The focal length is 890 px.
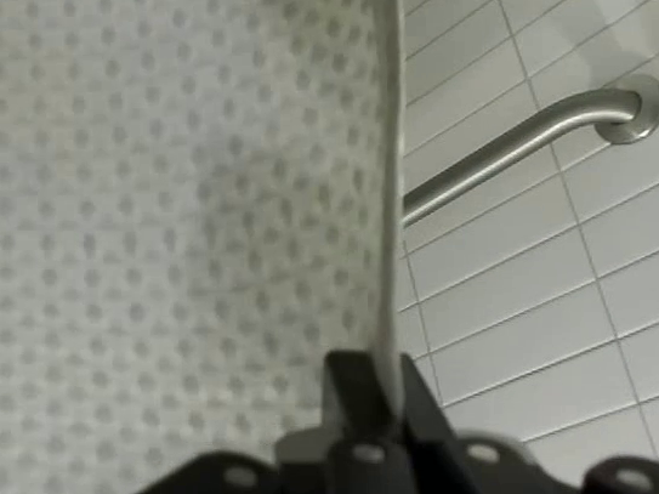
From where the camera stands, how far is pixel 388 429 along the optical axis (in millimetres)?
138

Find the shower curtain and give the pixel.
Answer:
(6,209)

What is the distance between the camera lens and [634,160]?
109.6 cm

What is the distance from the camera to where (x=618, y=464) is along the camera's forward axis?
5.07 inches

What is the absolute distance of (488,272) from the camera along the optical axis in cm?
118.3

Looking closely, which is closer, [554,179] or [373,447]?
[373,447]

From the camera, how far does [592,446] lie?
1.019 metres

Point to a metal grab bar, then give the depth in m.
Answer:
[516, 147], 1.125 m

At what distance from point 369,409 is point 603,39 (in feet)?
3.659

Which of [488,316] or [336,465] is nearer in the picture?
[336,465]

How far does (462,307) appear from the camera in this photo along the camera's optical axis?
3.906ft

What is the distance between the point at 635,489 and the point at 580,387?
0.970m

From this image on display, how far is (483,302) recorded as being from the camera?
1171mm

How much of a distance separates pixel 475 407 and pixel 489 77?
0.456m

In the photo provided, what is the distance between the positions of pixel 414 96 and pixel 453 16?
0.124 meters

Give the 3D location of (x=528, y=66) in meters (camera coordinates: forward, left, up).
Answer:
(1.238, -0.256, 0.235)

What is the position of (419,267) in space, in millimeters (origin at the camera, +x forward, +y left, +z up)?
(1255, -121, -30)

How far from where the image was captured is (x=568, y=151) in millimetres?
1160
